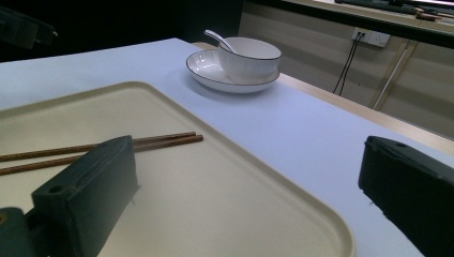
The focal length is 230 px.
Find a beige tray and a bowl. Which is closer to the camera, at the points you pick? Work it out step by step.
Beige tray: pixel (216, 207), depth ~ 21.7 cm
Bowl: pixel (253, 63), depth ~ 37.7 cm
Depths: 21.7 < 37.7
Closer: beige tray
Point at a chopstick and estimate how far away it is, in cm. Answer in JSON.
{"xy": [146, 144], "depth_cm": 27.3}
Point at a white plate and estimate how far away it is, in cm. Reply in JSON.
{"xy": [224, 85], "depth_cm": 38.0}
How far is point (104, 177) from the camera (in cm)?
6.5
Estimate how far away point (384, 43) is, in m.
1.233
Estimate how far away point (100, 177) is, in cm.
6.3
